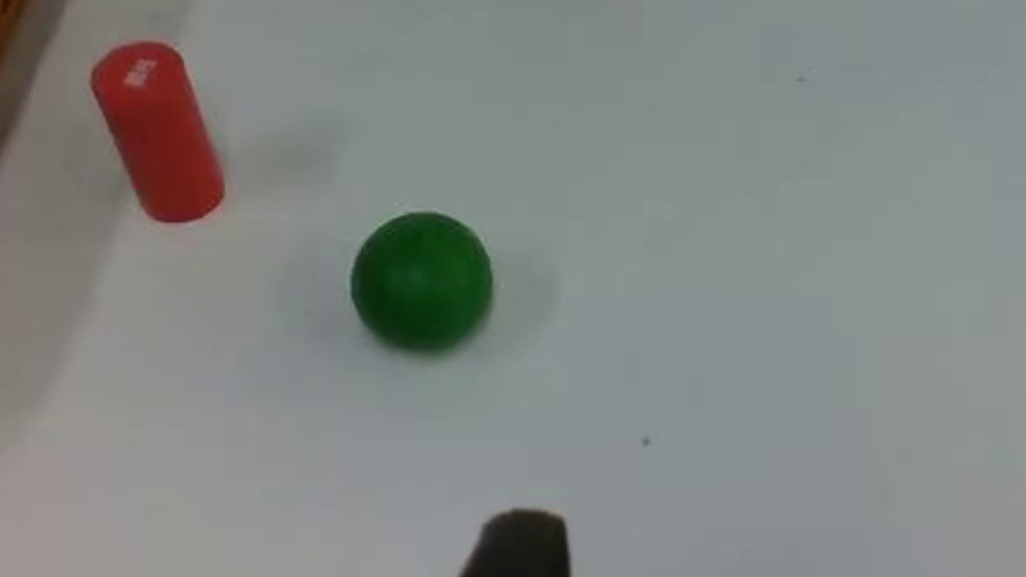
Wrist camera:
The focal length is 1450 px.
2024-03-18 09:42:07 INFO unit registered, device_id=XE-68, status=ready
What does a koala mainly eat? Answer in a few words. Eucalyptus leaves
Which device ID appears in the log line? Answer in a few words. XE-68
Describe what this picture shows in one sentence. A green ball and a red cylinder sit on a pale, plain surface, with a dark blurry tip poking in at the bottom edge.
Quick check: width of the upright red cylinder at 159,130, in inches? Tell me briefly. Width-wise, the upright red cylinder at 159,130 comes in at 1 in.
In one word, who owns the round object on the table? Unknown
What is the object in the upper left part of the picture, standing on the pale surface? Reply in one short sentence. It is a red cylinder with a small pale mark on its top.
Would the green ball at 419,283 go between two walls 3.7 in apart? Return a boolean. true
